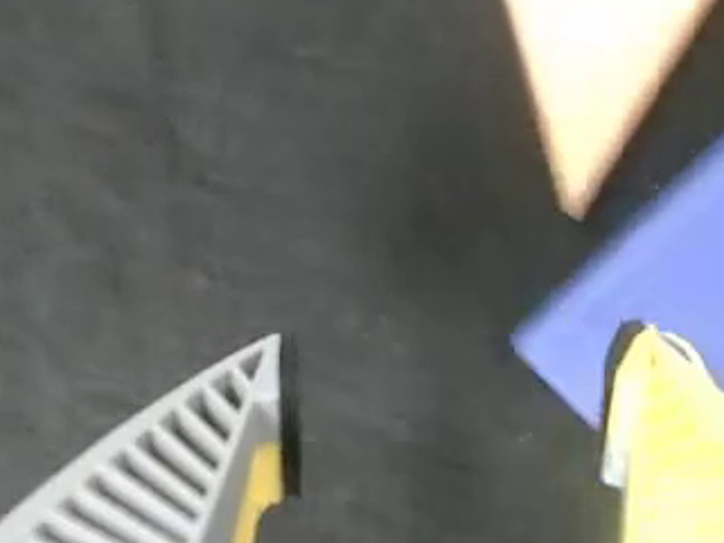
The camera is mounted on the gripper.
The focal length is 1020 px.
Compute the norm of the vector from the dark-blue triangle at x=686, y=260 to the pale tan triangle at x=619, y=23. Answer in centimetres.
3 cm.
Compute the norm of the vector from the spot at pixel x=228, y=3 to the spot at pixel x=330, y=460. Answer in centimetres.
7 cm.
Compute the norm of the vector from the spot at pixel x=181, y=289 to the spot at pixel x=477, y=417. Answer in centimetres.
5 cm.
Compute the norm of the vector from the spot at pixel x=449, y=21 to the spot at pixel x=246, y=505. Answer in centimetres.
7 cm.
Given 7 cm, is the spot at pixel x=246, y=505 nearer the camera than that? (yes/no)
No.
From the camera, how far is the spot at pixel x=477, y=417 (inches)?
6 in.
